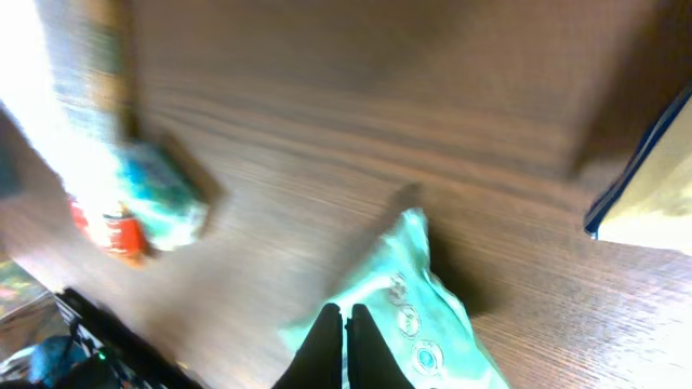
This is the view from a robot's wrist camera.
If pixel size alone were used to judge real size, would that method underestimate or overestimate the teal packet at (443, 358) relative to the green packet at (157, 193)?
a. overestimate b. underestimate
a.
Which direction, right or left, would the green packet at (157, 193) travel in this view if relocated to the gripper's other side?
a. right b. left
a.
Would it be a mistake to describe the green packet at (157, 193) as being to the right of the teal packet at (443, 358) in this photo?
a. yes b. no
a.
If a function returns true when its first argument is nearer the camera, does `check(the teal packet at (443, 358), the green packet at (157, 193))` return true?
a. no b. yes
b.
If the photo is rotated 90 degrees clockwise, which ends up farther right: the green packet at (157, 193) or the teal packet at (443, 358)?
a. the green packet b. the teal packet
a.
